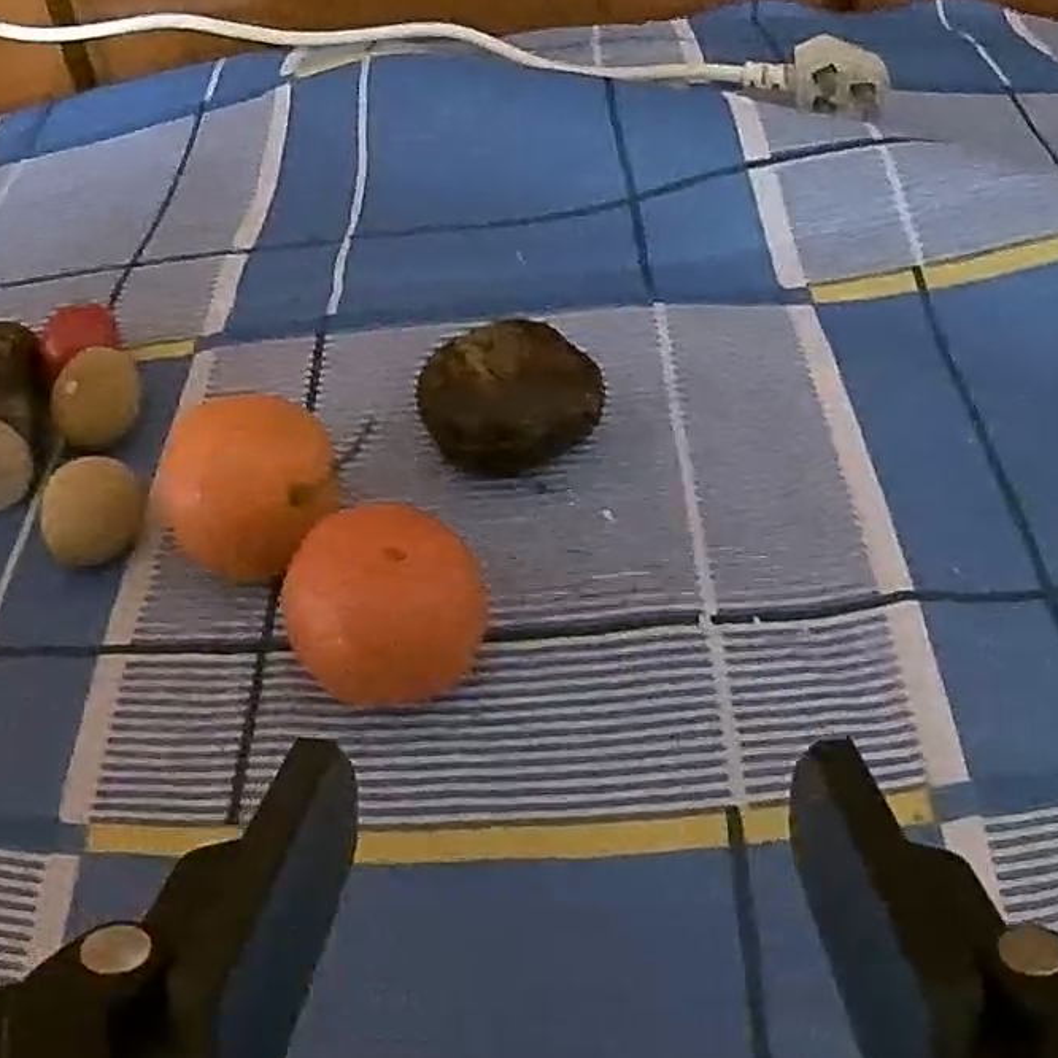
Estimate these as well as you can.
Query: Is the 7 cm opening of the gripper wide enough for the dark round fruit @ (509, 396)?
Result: yes
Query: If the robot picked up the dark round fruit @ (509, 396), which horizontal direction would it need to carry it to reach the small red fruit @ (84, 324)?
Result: left
